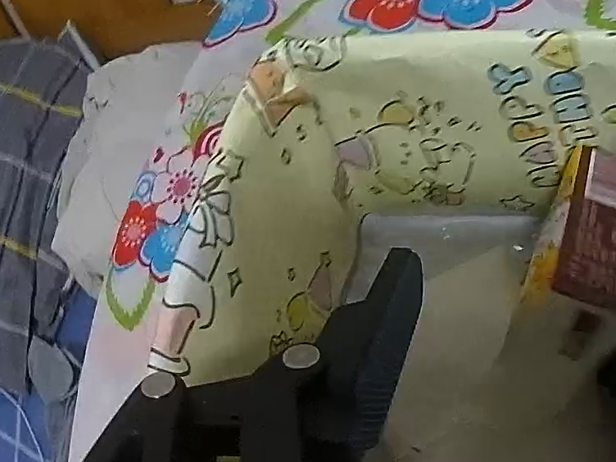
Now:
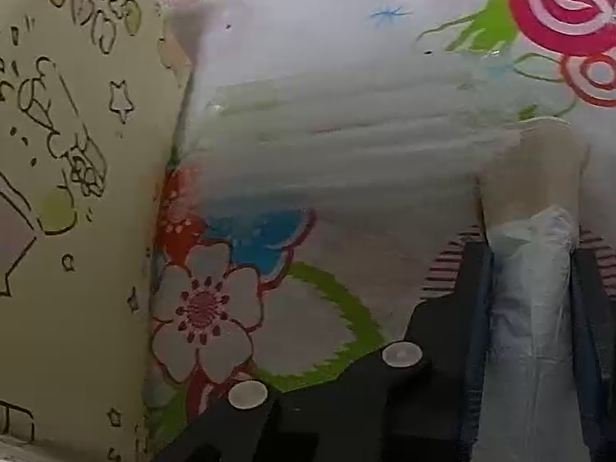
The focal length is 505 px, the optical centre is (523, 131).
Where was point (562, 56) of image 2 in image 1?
out of view
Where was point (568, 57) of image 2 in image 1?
out of view
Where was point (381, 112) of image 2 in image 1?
out of view
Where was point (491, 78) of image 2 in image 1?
out of view
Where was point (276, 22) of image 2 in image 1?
out of view
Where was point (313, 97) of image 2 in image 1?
out of view
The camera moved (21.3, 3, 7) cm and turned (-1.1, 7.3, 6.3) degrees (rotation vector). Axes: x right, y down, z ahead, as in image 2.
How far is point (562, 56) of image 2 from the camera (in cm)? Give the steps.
Match in image 1: out of view, so can't triangulate
Depth ≈ 18.1 cm
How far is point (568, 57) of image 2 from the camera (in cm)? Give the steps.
Match in image 1: out of view, so can't triangulate
Depth ≈ 18.1 cm
